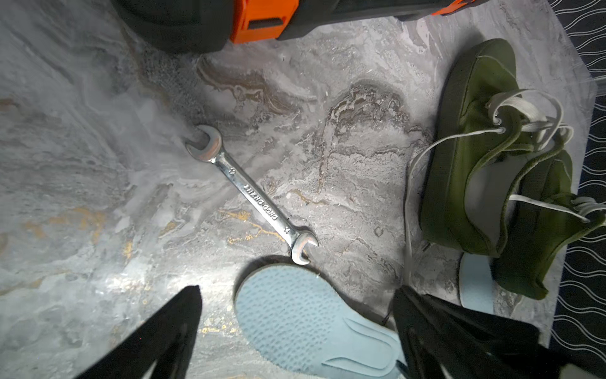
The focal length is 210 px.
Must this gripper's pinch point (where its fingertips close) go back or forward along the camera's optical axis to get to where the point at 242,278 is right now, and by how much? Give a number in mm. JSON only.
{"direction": "forward", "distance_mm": 93}

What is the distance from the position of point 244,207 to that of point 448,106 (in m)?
0.27

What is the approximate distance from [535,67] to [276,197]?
0.55 m

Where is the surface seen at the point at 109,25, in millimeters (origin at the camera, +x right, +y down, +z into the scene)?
(-122, -94, 137)

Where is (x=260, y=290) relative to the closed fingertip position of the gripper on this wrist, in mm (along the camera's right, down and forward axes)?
(-35, 44, 98)

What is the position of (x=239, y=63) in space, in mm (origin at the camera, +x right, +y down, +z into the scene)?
(-48, -89, 172)

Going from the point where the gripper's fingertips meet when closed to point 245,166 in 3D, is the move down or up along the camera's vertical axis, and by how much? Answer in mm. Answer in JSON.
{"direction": "up", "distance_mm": 61}

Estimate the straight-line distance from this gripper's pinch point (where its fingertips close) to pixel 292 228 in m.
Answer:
0.10

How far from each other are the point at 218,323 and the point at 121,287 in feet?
0.26

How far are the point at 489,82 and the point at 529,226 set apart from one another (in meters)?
0.26

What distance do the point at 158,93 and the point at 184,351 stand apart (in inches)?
5.85

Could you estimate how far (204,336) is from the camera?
177 millimetres

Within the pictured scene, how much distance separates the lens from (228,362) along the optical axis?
188mm

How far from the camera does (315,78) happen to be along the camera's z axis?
20.2 cm

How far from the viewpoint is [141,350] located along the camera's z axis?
62 mm

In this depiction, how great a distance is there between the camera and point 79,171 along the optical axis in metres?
0.14

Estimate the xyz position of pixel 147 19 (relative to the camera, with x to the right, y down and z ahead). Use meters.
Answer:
(-0.073, -0.072, 0.102)

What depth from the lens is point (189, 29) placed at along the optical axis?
11.2 centimetres

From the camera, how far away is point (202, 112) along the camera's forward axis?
16.4 cm

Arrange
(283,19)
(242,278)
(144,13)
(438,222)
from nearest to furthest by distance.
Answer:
(144,13) < (283,19) < (242,278) < (438,222)

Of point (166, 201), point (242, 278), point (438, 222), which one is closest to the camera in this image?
point (166, 201)

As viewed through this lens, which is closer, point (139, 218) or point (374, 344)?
point (139, 218)

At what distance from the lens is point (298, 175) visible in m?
0.20

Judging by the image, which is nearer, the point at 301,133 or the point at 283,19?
the point at 283,19

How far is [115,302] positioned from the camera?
0.493 ft

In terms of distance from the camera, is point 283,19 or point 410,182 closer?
point 283,19

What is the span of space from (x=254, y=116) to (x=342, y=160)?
98 millimetres
